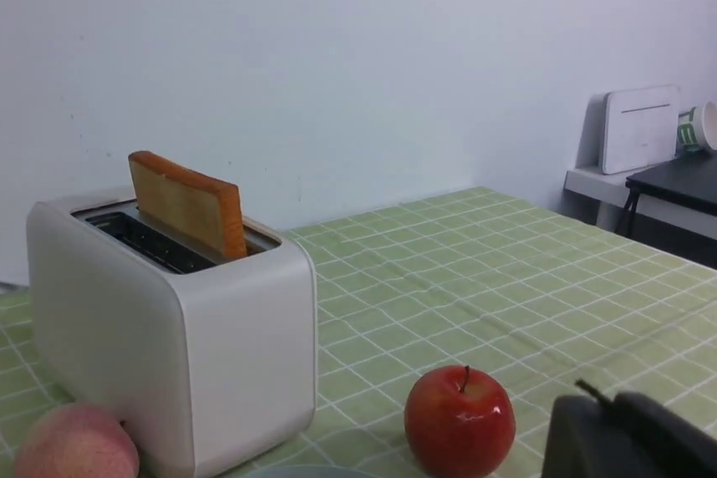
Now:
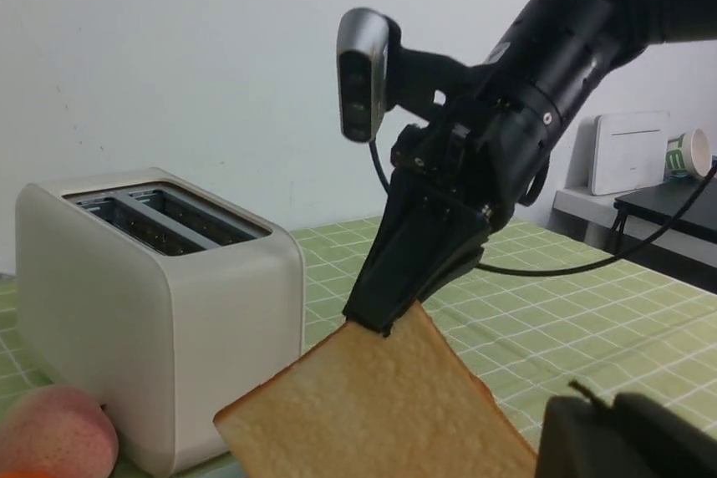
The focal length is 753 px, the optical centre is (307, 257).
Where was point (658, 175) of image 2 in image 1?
[669, 151]
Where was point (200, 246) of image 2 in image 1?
[210, 262]
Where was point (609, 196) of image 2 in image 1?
[621, 175]
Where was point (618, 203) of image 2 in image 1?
[630, 182]
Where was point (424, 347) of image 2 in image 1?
moved
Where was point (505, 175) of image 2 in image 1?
moved
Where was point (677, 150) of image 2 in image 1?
[688, 124]
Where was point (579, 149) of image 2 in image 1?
[589, 128]
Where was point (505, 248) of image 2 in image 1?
[516, 235]
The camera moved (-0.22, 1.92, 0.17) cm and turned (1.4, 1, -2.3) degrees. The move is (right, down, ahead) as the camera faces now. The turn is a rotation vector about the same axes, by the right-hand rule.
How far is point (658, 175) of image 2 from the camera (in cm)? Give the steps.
Same point in image 1: (669, 151)
Lens distortion: small
Without the rotation = (669, 151) rotated by (-1.4, -1, 2.3) degrees = (655, 185)
Shift in y = 185 − 175 = 10 px
Pixels from centre = 185 − 257 = -72 px
Depth = (focal length × move down − pixels from centre × move ahead) / shift = (753 × 1.92 − (-72) × 0.17) / 10 = (1445.76 − (-12.24)) / 10 = 1458 / 10 = 145.8 cm
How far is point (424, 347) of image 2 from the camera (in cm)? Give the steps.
Same point in image 1: it moved, so can't triangulate
Depth by eye ≈ 36.3 cm
